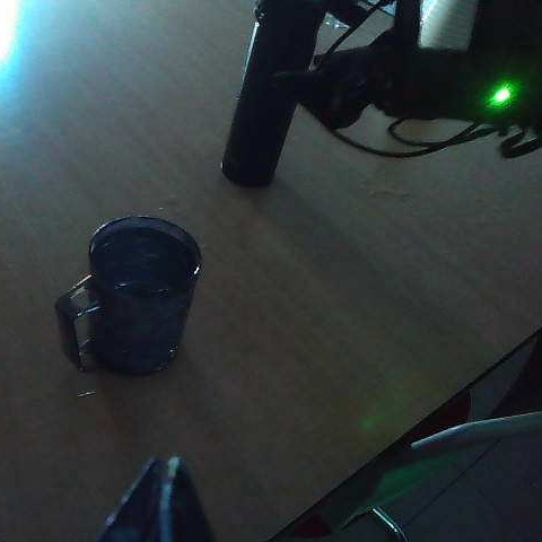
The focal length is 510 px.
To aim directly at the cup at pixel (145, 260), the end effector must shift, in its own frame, down.
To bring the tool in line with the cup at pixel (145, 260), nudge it left.
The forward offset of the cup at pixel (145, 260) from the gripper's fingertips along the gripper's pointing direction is 0.271 metres.
